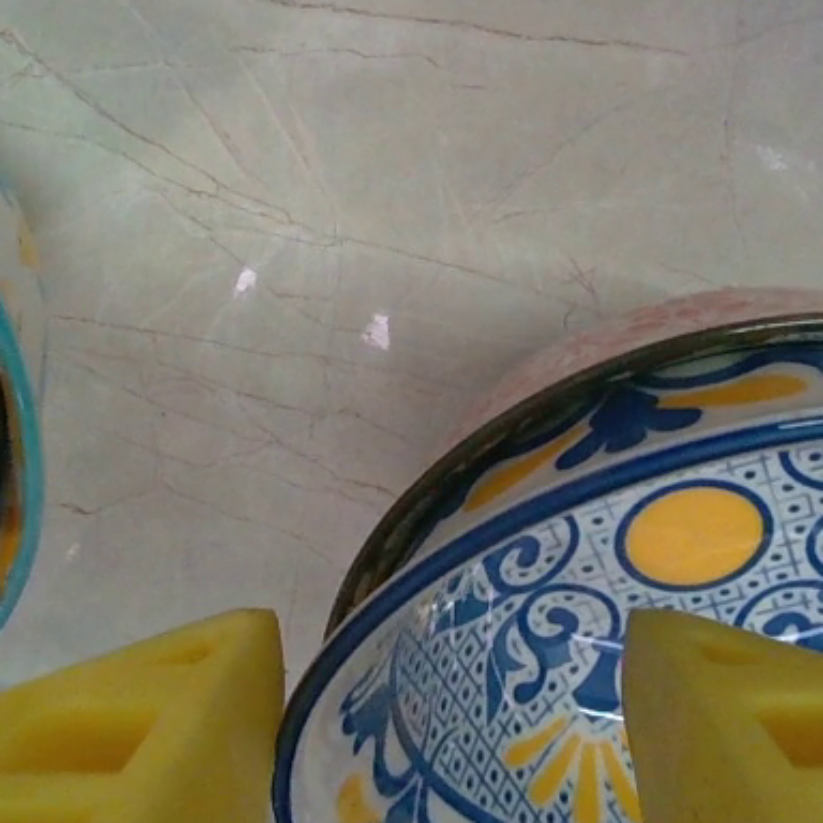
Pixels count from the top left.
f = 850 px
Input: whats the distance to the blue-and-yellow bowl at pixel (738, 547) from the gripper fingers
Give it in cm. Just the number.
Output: 6.4
